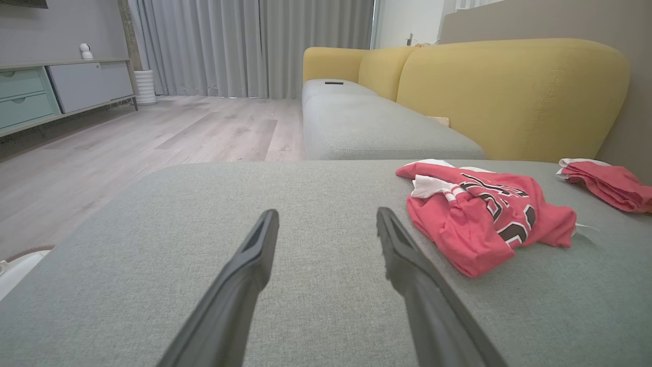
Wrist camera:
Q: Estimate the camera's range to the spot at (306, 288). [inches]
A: 9.4 in.
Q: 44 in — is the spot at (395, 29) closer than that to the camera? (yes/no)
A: No.
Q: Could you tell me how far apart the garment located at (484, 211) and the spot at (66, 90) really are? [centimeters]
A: 261.9 cm.
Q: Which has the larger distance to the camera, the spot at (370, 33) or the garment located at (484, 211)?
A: The spot at (370, 33).
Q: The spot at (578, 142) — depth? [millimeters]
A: 722 mm.
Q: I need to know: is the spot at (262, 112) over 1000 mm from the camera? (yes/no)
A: Yes.
